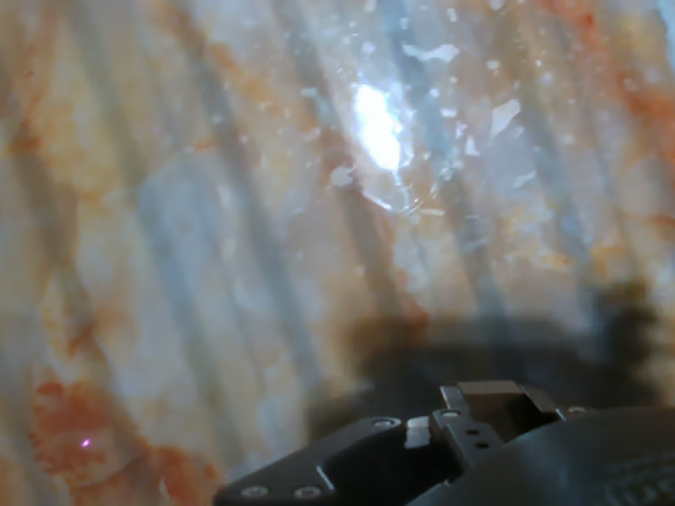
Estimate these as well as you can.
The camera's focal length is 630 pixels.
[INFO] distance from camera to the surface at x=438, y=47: 11.2 inches.
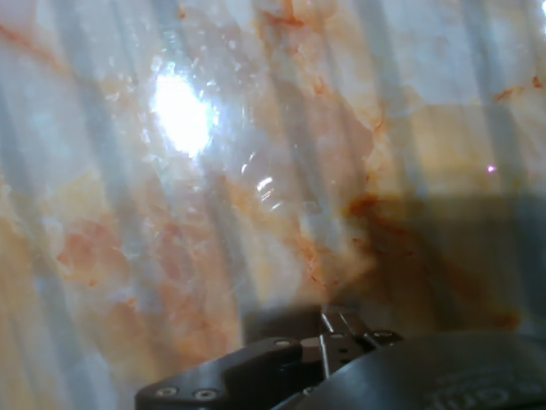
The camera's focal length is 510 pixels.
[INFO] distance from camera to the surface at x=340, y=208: 9.7 inches.
